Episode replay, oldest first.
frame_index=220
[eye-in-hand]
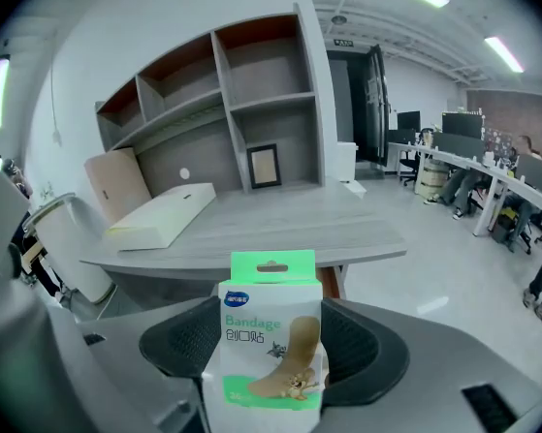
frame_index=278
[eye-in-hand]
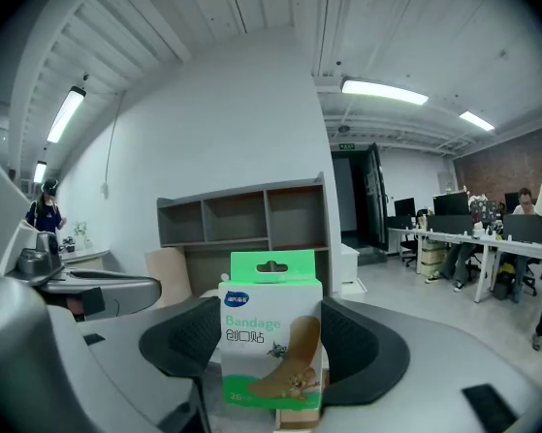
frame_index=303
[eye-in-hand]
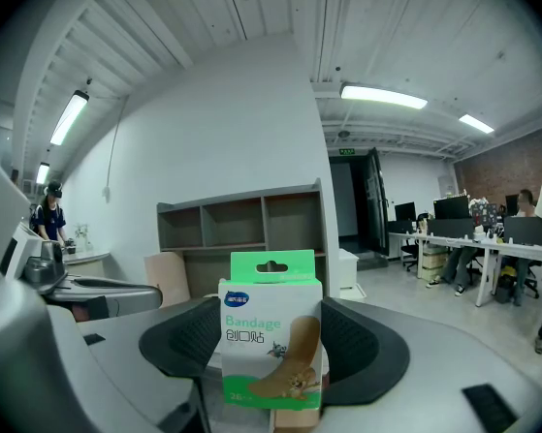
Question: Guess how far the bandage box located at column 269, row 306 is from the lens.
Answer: ~8.1cm.

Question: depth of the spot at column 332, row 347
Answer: ~6.2cm.

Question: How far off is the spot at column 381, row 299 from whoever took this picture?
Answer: ~149.7cm.

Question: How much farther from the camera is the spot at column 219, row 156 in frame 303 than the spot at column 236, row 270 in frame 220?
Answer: 69.6cm.

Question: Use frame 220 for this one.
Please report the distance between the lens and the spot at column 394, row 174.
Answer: ~256.1cm.

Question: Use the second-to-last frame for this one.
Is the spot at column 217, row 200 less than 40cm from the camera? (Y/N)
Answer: N.

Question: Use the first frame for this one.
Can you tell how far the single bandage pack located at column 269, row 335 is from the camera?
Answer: ~7.7cm.

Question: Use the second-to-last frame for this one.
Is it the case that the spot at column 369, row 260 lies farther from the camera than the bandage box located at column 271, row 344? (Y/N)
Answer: Y.

